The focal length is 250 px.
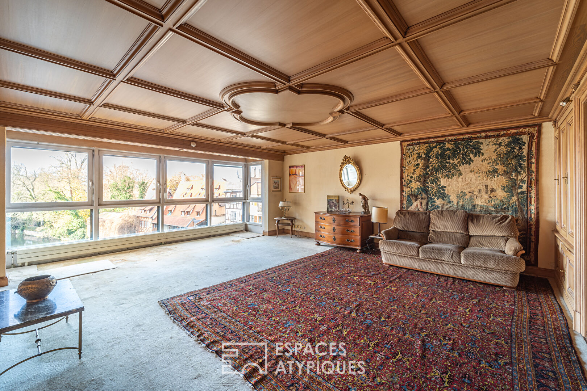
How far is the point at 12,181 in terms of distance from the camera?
14.1 feet

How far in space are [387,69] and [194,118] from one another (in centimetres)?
296

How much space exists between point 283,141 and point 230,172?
248 cm

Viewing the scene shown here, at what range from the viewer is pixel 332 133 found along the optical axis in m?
5.09

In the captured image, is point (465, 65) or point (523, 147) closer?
point (465, 65)

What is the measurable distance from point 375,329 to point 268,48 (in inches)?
105

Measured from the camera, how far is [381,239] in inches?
197

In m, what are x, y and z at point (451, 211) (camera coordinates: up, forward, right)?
(-0.28, 4.41, 2.81)

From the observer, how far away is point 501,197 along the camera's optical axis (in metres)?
4.20

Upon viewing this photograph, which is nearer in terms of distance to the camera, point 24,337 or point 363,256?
point 24,337

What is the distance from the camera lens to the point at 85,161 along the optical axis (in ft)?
16.5

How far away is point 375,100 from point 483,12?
1.62 m

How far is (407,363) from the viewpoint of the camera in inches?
74.0

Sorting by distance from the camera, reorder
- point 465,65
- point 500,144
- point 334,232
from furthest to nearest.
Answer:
point 334,232 → point 500,144 → point 465,65

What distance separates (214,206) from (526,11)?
6935 millimetres

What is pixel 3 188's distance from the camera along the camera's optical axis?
11.4 feet

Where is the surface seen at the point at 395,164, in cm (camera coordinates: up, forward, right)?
(66, 537, 221)

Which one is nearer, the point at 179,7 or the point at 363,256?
the point at 179,7

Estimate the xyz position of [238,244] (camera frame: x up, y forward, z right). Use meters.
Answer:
(-1.20, 6.06, -1.33)

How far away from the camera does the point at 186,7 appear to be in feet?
5.02

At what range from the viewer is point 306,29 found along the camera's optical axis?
5.82ft

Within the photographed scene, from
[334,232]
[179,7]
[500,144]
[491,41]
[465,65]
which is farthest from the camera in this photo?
[334,232]

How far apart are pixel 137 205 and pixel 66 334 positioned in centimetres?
384
